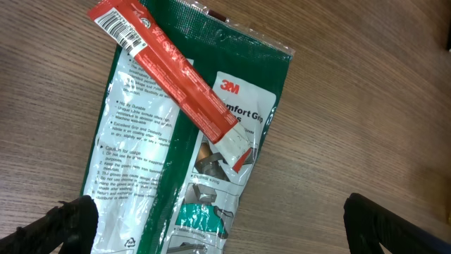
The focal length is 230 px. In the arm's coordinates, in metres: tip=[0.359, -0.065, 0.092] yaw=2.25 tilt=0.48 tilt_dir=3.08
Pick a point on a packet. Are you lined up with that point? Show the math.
Packet: pixel (152, 150)
Where the gripper would land: (185, 158)
Error right in the picture ≈ -0.025 m
Error up in the picture ≈ 0.007 m
Picture right, in the arm's axes = (cos(yaw), sin(yaw)) = (cos(2.25), sin(2.25)) = (-0.628, 0.778)
Picture up, in the arm's axes = (-sin(yaw), cos(yaw)) = (-0.778, -0.628)
Move = error right * picture right + error up * picture up = -0.025 * (-0.628, 0.778) + 0.007 * (-0.778, -0.628) = (0.010, -0.024) m
New position = tip + move = (0.359, -0.065) + (0.010, -0.024) = (0.369, -0.089) m
Distance to move = sqrt(0.010^2 + (-0.024)^2) = 0.026 m
Lined up (within 0.02 m)? 0.026 >= 0.02, so no
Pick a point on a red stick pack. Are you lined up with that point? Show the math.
Red stick pack: pixel (121, 16)
Where the gripper would land: (185, 158)
Error right in the picture ≈ -0.043 m
Error up in the picture ≈ 0.099 m
Picture right, in the arm's axes = (cos(yaw), sin(yaw)) = (cos(2.25), sin(2.25)) = (-0.628, 0.778)
Picture up, in the arm's axes = (-sin(yaw), cos(yaw)) = (-0.778, -0.628)
Move = error right * picture right + error up * picture up = -0.043 * (-0.628, 0.778) + 0.099 * (-0.778, -0.628) = (-0.050, -0.096) m
New position = tip + move = (0.359, -0.065) + (-0.050, -0.096) = (0.309, -0.161) m
Distance to move = sqrt((-0.050)^2 + (-0.096)^2) = 0.108 m
Lined up (within 0.02 m)? 0.108 >= 0.02, so no
